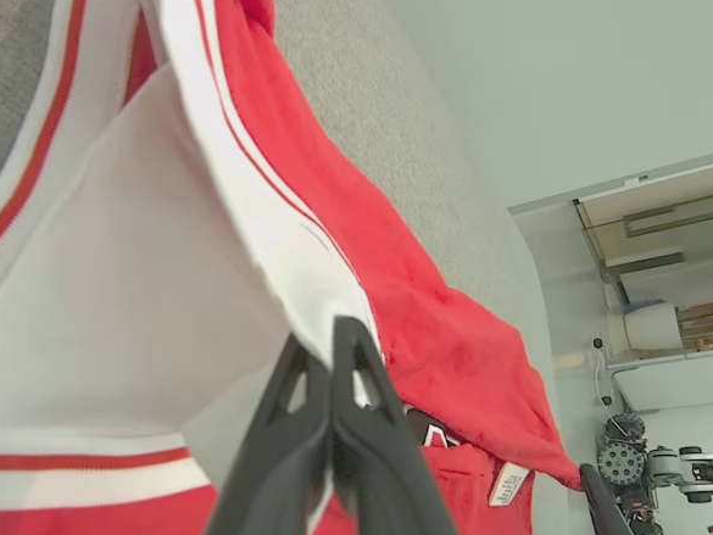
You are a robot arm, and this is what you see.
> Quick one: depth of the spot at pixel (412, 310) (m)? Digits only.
0.292
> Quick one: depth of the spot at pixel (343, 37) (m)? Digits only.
0.318
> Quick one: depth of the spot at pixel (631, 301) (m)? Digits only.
4.144
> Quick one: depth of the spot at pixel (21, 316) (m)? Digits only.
0.130
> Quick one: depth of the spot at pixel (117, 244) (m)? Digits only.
0.150
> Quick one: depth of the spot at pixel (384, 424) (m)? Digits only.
0.086
